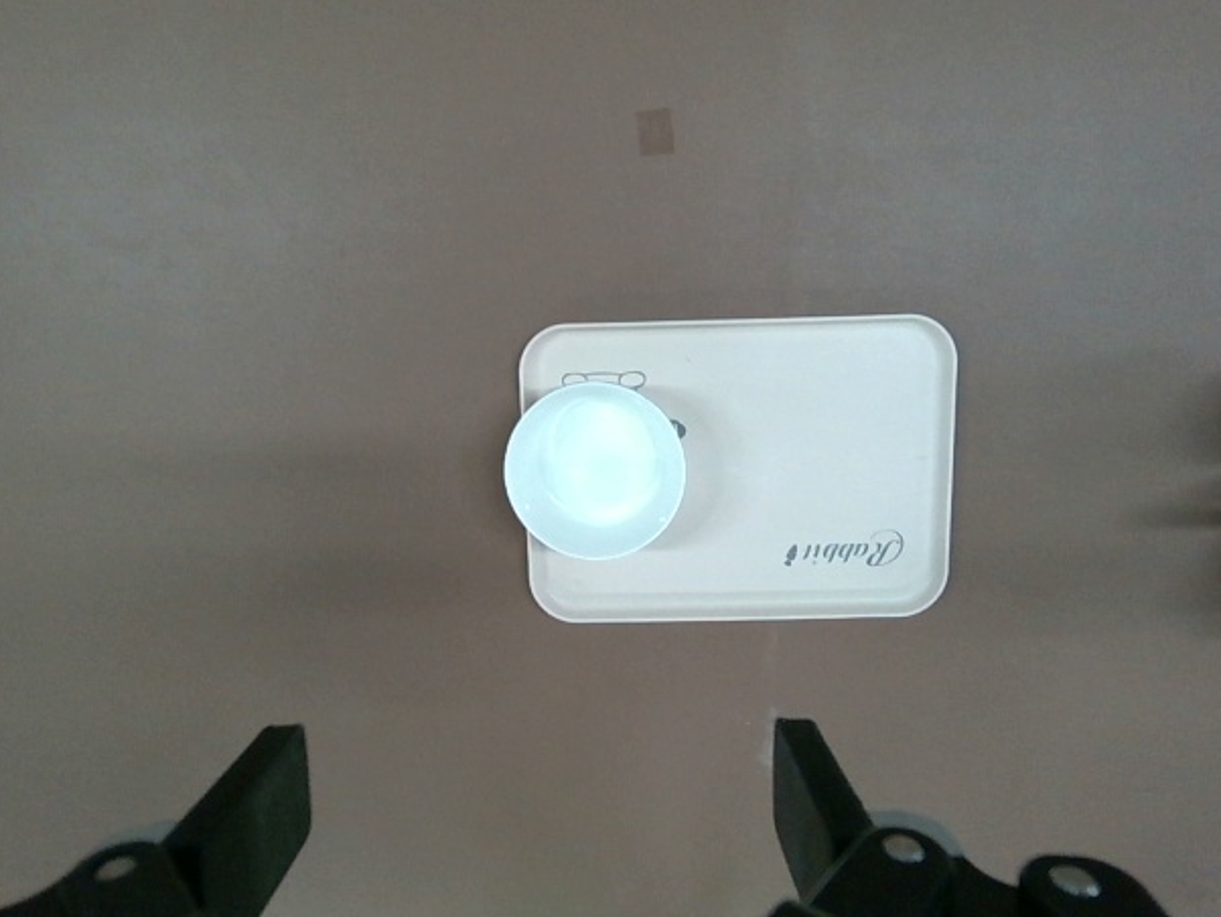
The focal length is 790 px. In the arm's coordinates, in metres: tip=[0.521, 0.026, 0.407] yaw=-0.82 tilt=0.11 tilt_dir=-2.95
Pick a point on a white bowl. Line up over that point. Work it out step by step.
White bowl: at (595, 469)
Spot straight below the gripper: (611, 428)
Offset right in the picture ~ -0.011 m
Offset up in the picture ~ -0.029 m
Picture right, in the arm's axes = (cos(yaw), sin(yaw)) = (cos(-0.82), sin(-0.82)) = (0.682, -0.731)
Picture up, in the arm's axes = (-sin(yaw), cos(yaw)) = (0.731, 0.682)
Move = offset right * picture right + offset up * picture up = -0.011 * (0.682, -0.731) + (-0.029) * (0.731, 0.682) = (-0.029, -0.012) m
Goal = tip + move = (0.521, 0.026) + (-0.029, -0.012) = (0.492, 0.014) m
Distance to move = sqrt((-0.029)**2 + (-0.012)**2) = 0.031 m
Lined up already (within 0.02 m)? 0.031 >= 0.02, so no
